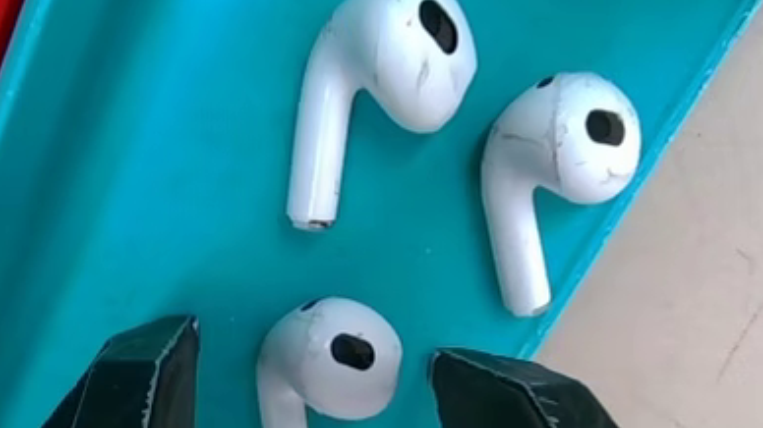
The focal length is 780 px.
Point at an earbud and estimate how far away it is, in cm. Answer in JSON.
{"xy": [563, 140], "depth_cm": 9.0}
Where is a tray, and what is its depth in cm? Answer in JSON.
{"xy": [122, 193], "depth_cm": 9.9}
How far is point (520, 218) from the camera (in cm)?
10.1
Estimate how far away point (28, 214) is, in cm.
9.5
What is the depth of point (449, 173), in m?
0.104
